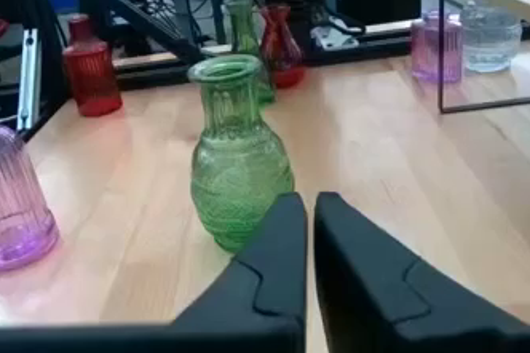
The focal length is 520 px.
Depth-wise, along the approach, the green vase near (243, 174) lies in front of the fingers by two hundred four millimetres.
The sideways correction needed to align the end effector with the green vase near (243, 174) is sixteen millimetres to the left.
